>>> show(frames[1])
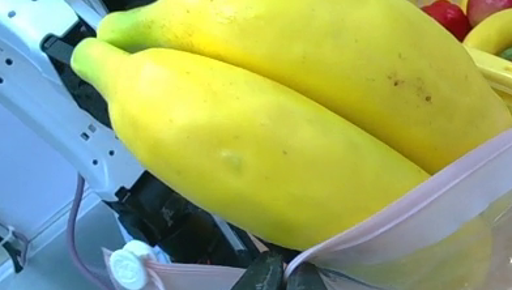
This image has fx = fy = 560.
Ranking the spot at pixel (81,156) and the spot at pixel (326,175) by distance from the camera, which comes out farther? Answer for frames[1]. spot at pixel (81,156)
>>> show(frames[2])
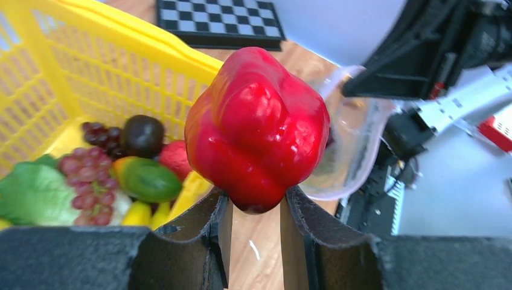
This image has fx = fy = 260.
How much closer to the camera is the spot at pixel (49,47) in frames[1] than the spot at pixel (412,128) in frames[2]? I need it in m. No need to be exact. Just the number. 0.12
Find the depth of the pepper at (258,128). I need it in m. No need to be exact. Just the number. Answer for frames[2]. 0.09
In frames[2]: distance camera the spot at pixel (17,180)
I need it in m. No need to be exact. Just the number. 0.32
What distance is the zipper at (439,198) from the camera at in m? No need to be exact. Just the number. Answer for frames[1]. 0.13
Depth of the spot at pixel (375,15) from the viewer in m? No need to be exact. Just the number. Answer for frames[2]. 0.67
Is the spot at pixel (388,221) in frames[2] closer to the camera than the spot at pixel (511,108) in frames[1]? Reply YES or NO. NO
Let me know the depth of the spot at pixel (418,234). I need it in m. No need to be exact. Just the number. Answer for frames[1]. 0.13
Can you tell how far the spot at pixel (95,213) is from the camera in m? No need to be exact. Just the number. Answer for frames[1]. 0.88
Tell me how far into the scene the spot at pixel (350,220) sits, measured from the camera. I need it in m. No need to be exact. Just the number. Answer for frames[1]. 0.14
